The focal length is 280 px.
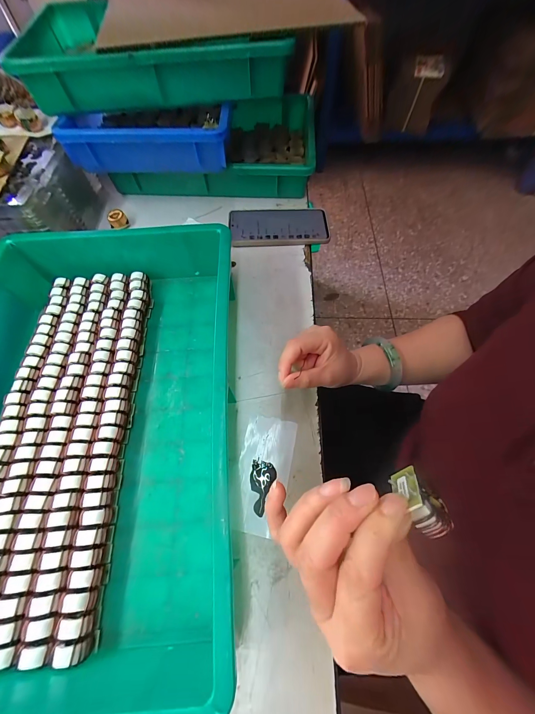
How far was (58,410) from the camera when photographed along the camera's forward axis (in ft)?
0.983

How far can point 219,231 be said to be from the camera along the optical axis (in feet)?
1.171

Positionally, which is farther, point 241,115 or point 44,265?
point 241,115

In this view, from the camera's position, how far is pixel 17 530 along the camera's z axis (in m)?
0.250

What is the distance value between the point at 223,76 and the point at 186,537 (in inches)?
22.37

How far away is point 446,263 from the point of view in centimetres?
146.6

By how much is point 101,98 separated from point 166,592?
626 millimetres

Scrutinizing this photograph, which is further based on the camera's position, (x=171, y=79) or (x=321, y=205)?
(x=321, y=205)

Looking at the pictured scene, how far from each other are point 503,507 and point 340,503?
141mm

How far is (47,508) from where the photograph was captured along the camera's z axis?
0.848 feet

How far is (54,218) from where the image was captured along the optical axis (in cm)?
41.2

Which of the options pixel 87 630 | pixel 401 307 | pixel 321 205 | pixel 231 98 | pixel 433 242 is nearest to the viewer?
pixel 87 630

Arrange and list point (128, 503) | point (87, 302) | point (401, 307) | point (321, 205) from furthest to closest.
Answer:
point (321, 205)
point (401, 307)
point (87, 302)
point (128, 503)

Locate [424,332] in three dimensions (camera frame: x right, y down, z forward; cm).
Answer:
(19.8, -3.0, 35.2)

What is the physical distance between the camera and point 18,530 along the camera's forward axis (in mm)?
250

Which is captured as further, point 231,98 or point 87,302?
point 231,98

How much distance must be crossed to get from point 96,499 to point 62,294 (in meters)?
0.272

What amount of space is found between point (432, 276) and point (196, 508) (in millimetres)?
1568

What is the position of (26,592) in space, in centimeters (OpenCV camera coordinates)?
(-19.8, 19.4, 23.0)

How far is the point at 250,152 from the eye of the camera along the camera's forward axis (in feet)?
1.767

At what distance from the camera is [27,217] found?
0.364 m

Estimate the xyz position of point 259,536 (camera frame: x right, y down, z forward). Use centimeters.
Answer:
(-0.8, 17.3, 26.9)

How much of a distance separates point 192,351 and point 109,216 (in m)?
0.297
